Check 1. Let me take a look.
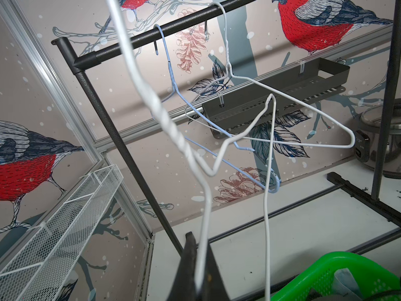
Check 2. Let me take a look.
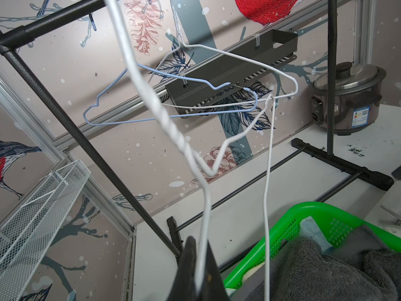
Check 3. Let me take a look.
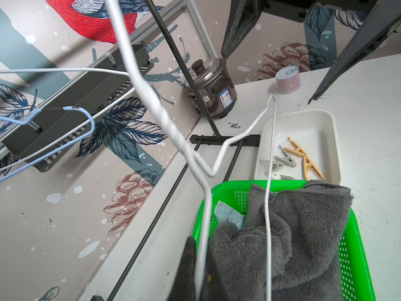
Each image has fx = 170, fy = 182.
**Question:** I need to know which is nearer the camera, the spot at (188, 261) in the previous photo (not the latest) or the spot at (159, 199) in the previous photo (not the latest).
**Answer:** the spot at (188, 261) in the previous photo (not the latest)

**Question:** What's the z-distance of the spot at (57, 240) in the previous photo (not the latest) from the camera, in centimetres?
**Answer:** 44.0 centimetres

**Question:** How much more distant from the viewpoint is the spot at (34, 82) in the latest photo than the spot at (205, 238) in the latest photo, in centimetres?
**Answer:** 35.7 centimetres

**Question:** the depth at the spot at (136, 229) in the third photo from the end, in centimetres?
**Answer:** 72.2 centimetres

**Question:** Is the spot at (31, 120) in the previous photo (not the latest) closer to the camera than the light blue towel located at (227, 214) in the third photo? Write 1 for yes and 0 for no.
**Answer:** 0

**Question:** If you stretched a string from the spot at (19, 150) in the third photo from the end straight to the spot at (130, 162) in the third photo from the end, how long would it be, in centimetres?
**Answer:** 26.7 centimetres

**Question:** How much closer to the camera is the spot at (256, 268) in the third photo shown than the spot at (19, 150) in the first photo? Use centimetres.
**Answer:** 15.1 centimetres

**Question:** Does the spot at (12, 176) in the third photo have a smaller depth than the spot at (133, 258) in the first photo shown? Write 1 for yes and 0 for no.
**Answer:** 1

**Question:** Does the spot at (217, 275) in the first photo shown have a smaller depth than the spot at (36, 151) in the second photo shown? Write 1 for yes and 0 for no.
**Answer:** 1

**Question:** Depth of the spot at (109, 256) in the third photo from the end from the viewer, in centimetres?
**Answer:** 52.9 centimetres

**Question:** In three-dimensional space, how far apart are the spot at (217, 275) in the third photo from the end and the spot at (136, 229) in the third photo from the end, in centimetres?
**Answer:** 76.1 centimetres

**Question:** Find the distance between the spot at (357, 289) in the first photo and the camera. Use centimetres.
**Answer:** 35.3 centimetres

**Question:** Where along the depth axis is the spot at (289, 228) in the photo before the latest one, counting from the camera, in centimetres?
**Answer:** 39.9 centimetres

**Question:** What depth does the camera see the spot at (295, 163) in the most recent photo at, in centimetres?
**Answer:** 44.2 centimetres

